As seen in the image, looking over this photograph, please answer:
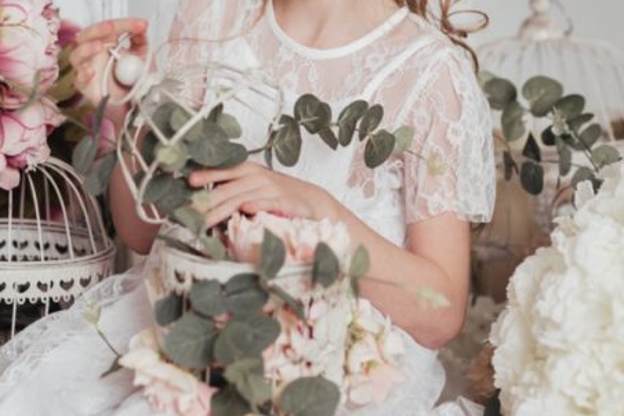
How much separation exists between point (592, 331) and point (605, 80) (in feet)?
10.8

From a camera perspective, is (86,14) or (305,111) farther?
(86,14)

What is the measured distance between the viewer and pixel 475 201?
226cm

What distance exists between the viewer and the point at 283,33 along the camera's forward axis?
94.5 inches

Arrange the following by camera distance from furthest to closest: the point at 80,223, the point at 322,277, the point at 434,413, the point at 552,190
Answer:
1. the point at 552,190
2. the point at 80,223
3. the point at 434,413
4. the point at 322,277

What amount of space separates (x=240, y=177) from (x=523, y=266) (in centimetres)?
44

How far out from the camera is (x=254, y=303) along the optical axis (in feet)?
5.88

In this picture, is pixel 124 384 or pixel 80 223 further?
pixel 80 223

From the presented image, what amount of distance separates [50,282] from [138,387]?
0.43 metres

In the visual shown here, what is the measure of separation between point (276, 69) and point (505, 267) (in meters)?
0.91

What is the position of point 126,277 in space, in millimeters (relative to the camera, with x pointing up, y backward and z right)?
(-110, -2339, -298)

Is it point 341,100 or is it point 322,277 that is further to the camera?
point 341,100

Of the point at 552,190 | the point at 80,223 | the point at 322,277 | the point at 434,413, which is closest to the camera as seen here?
the point at 322,277

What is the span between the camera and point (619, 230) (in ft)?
6.34

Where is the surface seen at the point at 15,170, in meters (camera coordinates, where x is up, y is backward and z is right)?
(0.06, -2.40, -0.49)

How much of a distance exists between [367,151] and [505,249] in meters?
1.03

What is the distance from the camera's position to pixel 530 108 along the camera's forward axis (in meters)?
2.77

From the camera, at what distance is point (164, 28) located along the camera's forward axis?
253 centimetres

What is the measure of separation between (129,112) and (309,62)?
0.43 metres

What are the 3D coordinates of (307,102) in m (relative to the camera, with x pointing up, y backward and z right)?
(0.15, -2.04, -0.01)

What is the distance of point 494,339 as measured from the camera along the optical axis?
2.06m

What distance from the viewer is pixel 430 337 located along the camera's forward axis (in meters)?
2.20

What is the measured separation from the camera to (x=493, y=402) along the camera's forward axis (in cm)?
222
